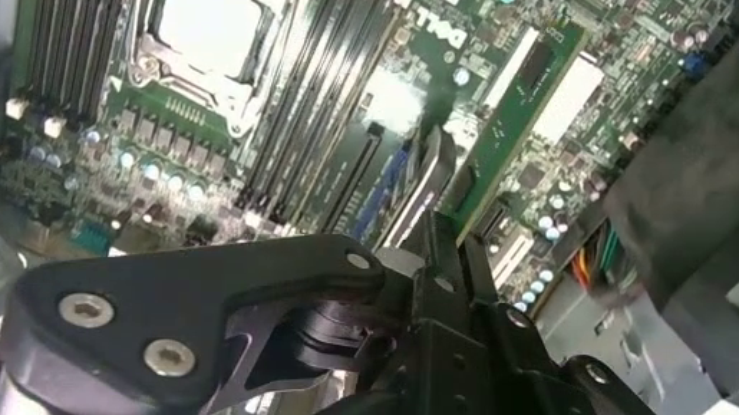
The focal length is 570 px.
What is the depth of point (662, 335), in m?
0.247
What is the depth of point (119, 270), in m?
0.083
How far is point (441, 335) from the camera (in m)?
0.102
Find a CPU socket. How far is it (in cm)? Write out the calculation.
Location: (221, 20)
Opposite edges: (139, 21), (294, 45)
Size in pixels = √((294 - 139)² + (45 - 21)²) = 157 px
Physical size ≈ 7.6 cm
Distance = focal length · physical size / size in pixels = 570 · 7.6 / 157 = 27.6 cm
